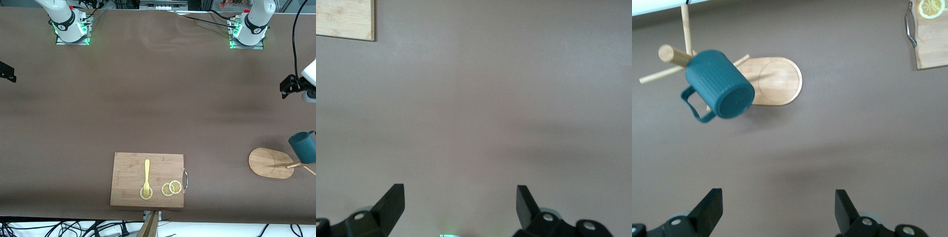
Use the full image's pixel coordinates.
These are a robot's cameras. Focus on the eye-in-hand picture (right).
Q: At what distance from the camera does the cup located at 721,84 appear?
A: 28.9 centimeters.
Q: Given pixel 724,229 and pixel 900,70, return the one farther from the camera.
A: Pixel 724,229.
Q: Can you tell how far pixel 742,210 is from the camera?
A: 58.7 centimeters.
